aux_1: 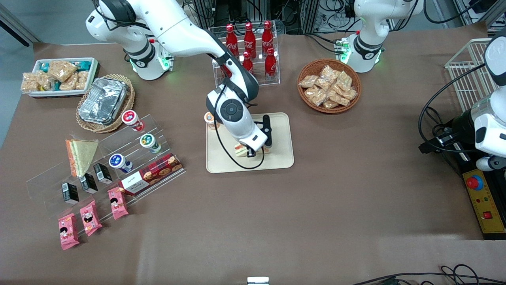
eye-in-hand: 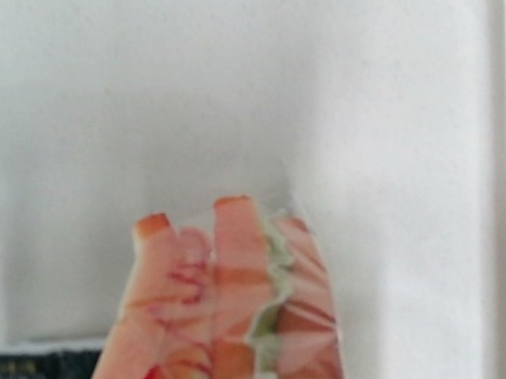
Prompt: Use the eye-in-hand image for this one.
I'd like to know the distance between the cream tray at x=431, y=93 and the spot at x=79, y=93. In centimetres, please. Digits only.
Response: 12.7

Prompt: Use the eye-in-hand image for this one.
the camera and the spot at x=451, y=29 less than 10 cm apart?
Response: No

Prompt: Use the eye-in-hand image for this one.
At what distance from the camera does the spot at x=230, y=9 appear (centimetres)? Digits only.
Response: 21.8

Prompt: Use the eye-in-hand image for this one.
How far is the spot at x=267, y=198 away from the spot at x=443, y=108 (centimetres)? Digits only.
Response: 7.1

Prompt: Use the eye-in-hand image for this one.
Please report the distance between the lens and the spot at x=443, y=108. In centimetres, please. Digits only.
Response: 20.9

